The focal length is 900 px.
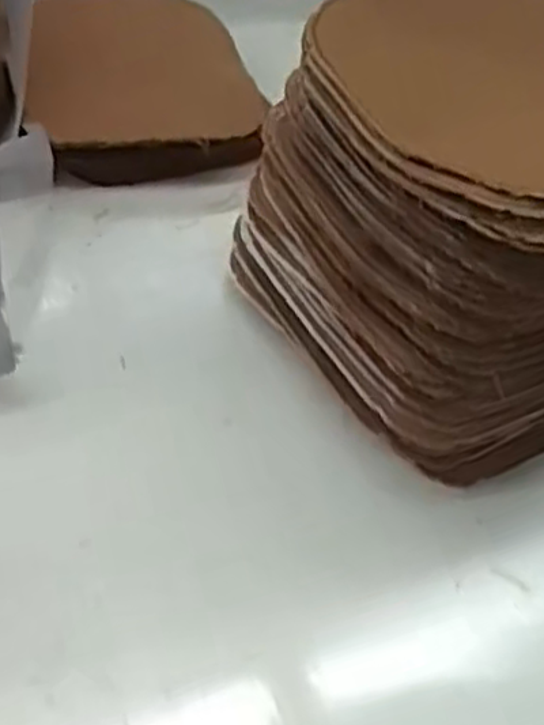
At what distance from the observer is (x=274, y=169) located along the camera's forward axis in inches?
14.40

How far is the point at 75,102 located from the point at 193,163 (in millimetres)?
81

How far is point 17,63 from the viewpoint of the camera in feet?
1.375

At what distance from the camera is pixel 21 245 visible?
38.4 centimetres

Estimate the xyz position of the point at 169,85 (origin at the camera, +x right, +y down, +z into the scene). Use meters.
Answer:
(-0.056, -0.151, 0.479)

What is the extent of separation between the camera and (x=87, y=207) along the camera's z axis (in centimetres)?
41.4

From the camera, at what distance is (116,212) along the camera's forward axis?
0.415 meters

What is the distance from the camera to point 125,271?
15.95 inches

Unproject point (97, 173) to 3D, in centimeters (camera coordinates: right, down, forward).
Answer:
(-8.5, -9.3, 42.9)

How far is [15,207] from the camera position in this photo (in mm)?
385

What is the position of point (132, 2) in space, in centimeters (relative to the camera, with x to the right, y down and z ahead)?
(-7.9, -20.4, 49.4)

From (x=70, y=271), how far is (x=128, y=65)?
0.453 feet

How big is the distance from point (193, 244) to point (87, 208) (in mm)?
53

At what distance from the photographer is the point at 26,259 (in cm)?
38.6

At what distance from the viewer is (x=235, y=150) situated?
0.440 metres
